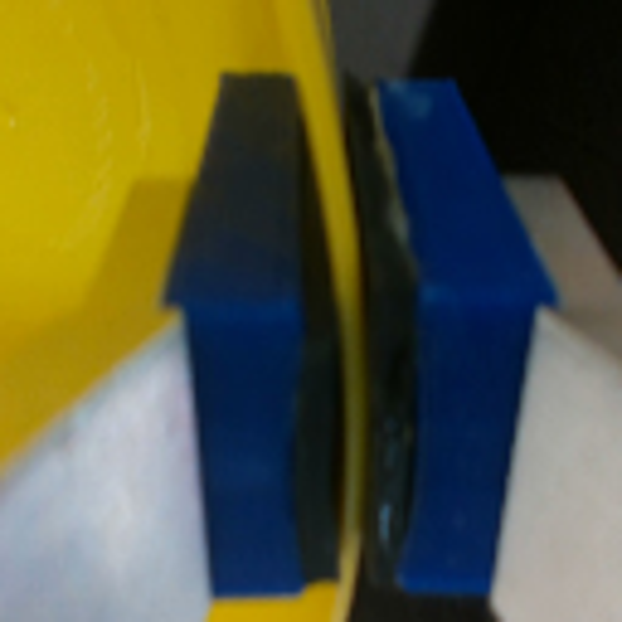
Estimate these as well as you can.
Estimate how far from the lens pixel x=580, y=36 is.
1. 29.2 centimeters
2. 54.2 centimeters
1
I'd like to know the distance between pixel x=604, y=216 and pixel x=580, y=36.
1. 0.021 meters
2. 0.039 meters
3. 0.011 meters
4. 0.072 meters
4
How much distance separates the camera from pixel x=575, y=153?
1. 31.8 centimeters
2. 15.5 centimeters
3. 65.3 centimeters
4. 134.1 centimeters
1
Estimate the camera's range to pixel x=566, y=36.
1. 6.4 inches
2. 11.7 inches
2
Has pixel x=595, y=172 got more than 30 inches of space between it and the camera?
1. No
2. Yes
1
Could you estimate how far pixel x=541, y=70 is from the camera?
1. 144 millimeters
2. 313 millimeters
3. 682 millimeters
2
